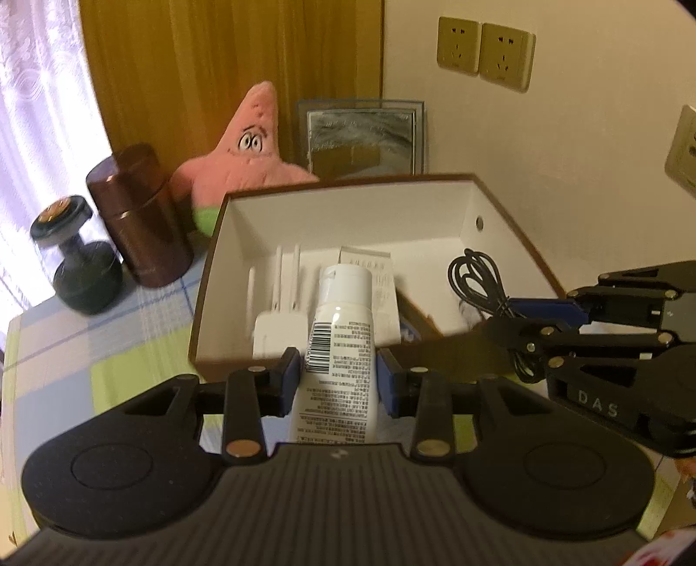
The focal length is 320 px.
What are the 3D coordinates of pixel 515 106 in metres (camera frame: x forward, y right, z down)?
(0.360, 0.246, -0.240)

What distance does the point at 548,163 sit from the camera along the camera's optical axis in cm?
35.7

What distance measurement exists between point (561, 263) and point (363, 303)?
40.0cm

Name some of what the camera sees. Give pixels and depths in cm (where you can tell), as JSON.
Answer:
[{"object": "pink star plush", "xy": [248, 157], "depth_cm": 41.5}, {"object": "white tube", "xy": [344, 331], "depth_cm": 14.9}, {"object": "cable", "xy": [479, 283]}, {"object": "brown canister", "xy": [139, 218], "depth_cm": 36.2}, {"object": "brown box", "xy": [435, 218], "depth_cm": 45.8}, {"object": "checked tablecloth", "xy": [87, 340], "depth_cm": 36.2}]

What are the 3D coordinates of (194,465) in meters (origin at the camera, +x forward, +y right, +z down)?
(0.052, -0.029, 0.037)

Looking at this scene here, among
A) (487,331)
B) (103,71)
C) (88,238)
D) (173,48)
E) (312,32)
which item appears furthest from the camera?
(312,32)

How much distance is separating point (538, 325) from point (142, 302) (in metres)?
0.48

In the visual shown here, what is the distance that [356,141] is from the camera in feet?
1.69

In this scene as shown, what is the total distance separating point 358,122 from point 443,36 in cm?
21.0

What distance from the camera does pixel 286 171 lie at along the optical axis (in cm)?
45.4

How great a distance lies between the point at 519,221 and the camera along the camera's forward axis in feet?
1.45

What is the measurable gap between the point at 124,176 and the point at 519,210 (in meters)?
0.55

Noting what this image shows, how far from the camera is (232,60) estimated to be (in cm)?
38.9

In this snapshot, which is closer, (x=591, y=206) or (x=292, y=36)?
(x=591, y=206)

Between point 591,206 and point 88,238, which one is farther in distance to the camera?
point 88,238

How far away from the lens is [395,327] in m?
0.28

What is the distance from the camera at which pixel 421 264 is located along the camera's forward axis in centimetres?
45.2

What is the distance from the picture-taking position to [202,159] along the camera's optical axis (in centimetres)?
42.5
